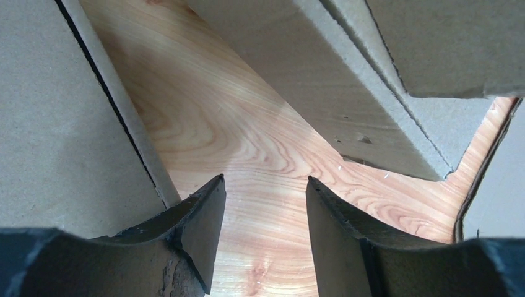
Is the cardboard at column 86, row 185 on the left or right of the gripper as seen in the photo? Left.
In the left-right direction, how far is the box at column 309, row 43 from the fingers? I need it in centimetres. Right 1.3 centimetres.
